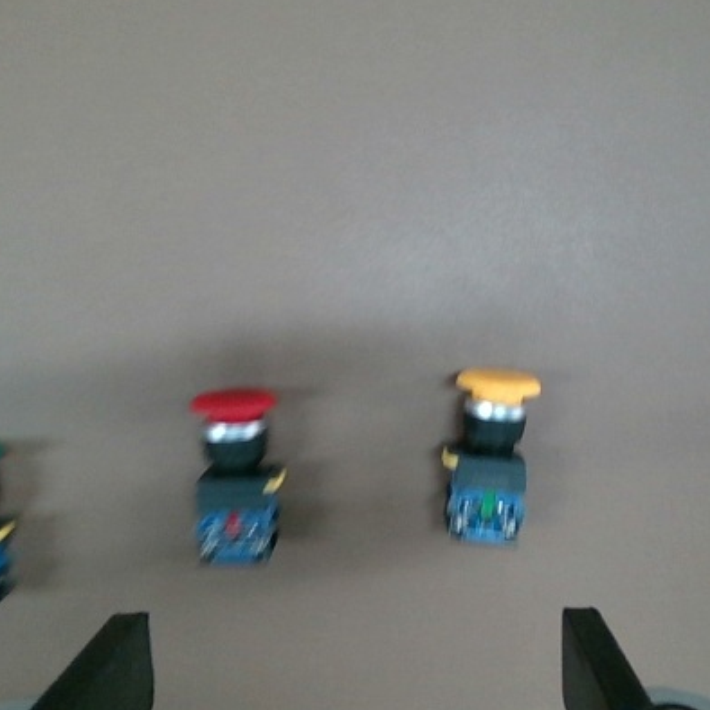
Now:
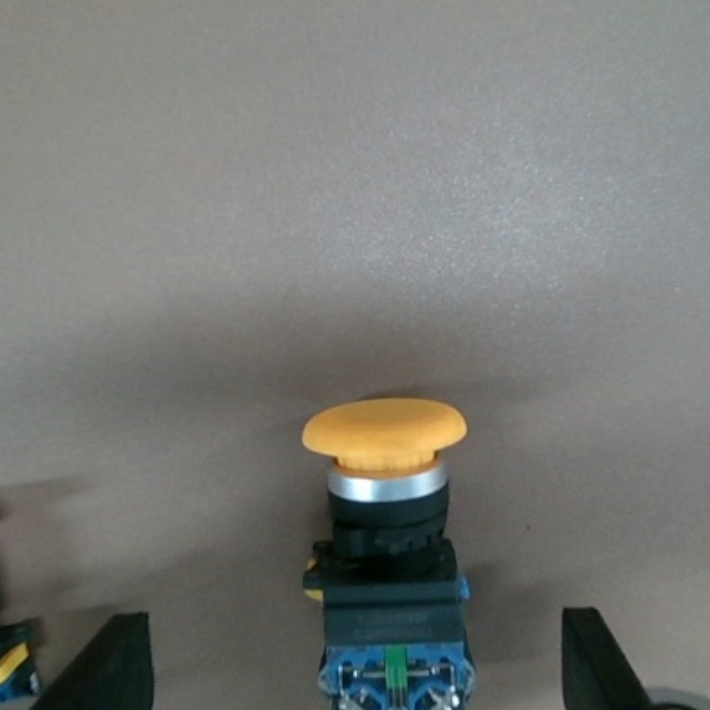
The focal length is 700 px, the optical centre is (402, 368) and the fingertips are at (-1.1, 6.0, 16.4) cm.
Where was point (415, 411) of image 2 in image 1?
[516, 375]
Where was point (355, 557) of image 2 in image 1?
[474, 445]
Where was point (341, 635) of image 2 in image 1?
[464, 481]
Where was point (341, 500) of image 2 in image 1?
[471, 416]
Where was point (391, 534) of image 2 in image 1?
[495, 436]
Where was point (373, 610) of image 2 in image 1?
[483, 471]
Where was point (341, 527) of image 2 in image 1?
[469, 429]
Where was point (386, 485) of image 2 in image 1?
[496, 411]
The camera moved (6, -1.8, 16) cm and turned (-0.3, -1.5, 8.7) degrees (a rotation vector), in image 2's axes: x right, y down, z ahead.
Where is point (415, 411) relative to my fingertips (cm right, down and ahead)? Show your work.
In image 1: (516, 375)
Lens distortion: small
With the camera's turn undone = (516, 375) rotated by (0.3, 1.5, -8.7) degrees = (534, 353)
Shift in x = 534 - 415 = 119 px
Pixels from centre = 534 - 402 = 132 px
Depth = (focal length * move right - pixels from centre * move ahead) / shift = (700 * 6 - 132 * 16) / 119 = (4200 - 2112) / 119 = 2088 / 119 = 17.5 cm
Right of the camera = (x - centre x) * depth / focal length = (415 - 402) * 17.5 / 700 = 0.3 cm
Down from the camera = (y - centre y) * depth / focal length = (411 - 368) * 17.5 / 700 = 1.1 cm
Offset = (right, down, depth) - fingertips = (0.3, 1.1, 17.5) - (-1.1, 6.0, 16.4) = (1.4, -4.9, 1.1) cm
Would closing now pinch that exact spot? no
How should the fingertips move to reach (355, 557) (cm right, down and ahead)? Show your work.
In image 1: (474, 445)
Lens distortion: small
With the camera's turn undone = (474, 445) rotated by (0.3, 1.5, -8.7) degrees = (503, 428)
Shift in x = 503 - 355 = 148 px
Pixels from centre = 503 - 402 = 101 px
Depth = (focal length * move right - pixels from centre * move ahead) / shift = (700 * 6 - 101 * 16) / 148 = (4200 - 1616) / 148 = 2584 / 148 = 17.5 cm
Right of the camera = (x - centre x) * depth / focal length = (355 - 402) * 17.5 / 700 = -1.2 cm
Down from the camera = (y - centre y) * depth / focal length = (557 - 368) * 17.5 / 700 = 4.7 cm
Offset = (right, down, depth) - fingertips = (-1.2, 4.7, 17.5) - (-1.1, 6.0, 16.4) = (-0.1, -1.3, 1.1) cm
Would closing now pinch that exact spot? maybe
